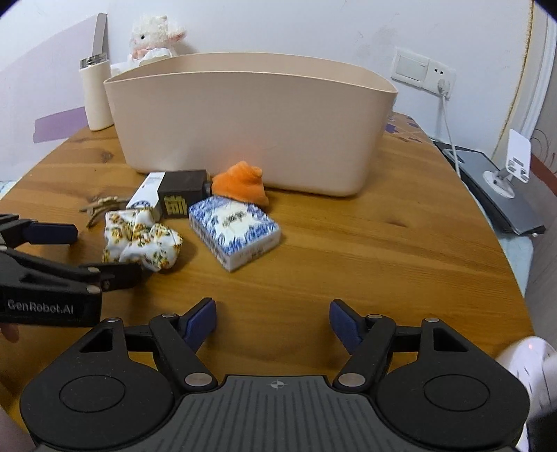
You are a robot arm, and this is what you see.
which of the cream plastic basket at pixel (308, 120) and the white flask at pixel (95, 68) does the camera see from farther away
The white flask
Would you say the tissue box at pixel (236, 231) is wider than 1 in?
Yes
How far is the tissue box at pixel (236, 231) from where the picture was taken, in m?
0.182 m
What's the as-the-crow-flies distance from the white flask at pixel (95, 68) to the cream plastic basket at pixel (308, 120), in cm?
41.2 cm
